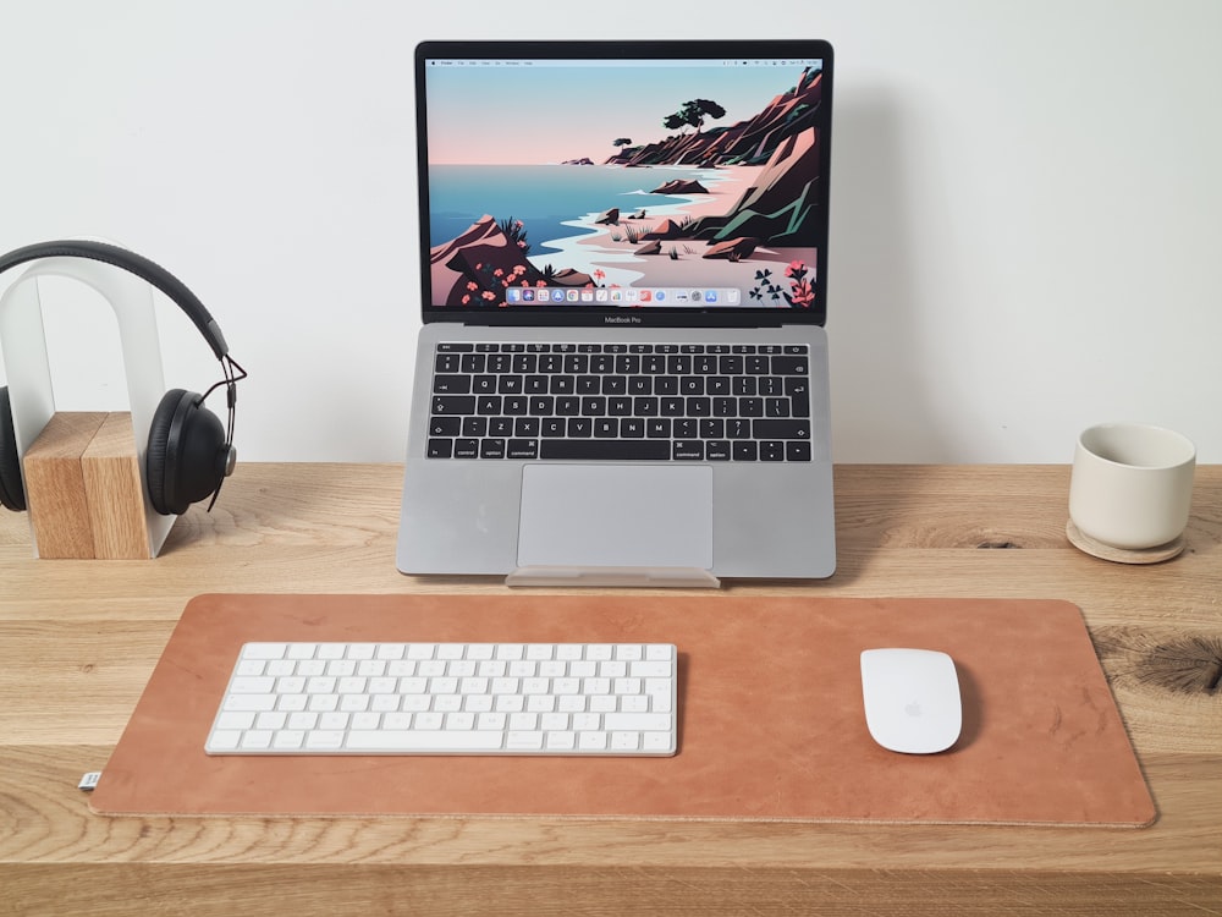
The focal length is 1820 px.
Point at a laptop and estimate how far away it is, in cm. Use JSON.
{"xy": [623, 312], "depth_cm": 132.6}
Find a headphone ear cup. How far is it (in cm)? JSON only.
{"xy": [183, 452], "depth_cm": 126.2}
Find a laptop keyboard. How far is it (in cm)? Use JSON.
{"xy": [622, 402], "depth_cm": 130.5}
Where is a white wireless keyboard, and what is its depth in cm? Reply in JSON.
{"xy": [450, 698], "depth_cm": 111.6}
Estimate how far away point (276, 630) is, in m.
1.19
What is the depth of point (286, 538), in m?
1.31
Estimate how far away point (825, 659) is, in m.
1.16
